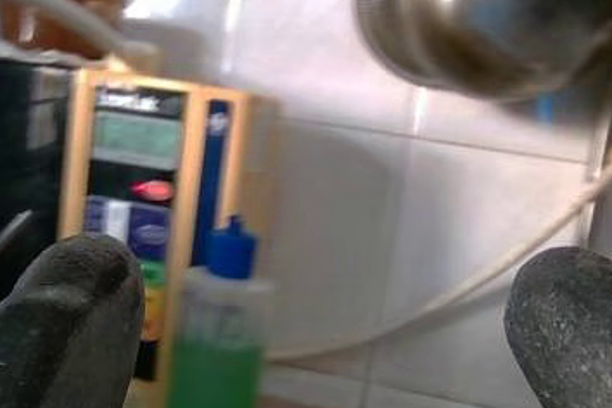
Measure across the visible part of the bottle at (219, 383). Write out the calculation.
Real span ≈ 5.5 cm
Opposite edges: (171, 377), (257, 389)
Span in the image = √((257 - 171)² + (389 - 377)²) = 87 px
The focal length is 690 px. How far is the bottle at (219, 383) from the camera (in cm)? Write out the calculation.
Distance = focal length × real span / span in the image = 690 × 5.5 / 87 = 43.6 cm
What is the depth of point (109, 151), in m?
0.501
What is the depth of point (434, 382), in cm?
65.6
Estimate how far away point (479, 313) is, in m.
0.639
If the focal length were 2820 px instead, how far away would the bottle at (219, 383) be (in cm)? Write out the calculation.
Distance = focal length × real span / span in the image = 2820 × 5.5 / 87 = 178.3 cm
